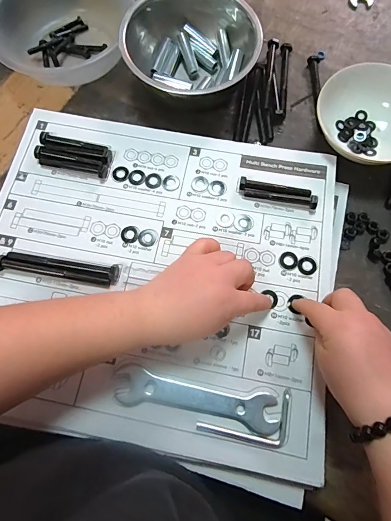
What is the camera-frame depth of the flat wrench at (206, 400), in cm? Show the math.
Opposite edges: (115, 385), (279, 421)
Physical span parallel to the image plane: about 15.5 cm
Span in the image = sqrt((279 - 115)^2 + (421 - 385)^2) = 168 px
Focal length: about 350 px
Distance = focal length * physical span / span in the image = 350 * 15.5 / 168 = 32.3 cm
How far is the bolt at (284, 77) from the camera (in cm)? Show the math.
Opposite edges: (286, 43), (284, 119)
Physical span parallel to the image plane: about 10.4 cm
Span in the image = sqrt((286 - 284)^2 + (119 - 43)^2) = 76 px
Distance = focal length * physical span / span in the image = 350 * 10.4 / 76 = 47.9 cm
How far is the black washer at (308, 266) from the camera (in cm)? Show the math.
Opposite edges: (297, 266), (316, 266)
Physical span parallel to the image plane: about 2.0 cm
Span in the image = 316 - 297 = 19 px
Distance = focal length * physical span / span in the image = 350 * 2.0 / 19 = 36.8 cm
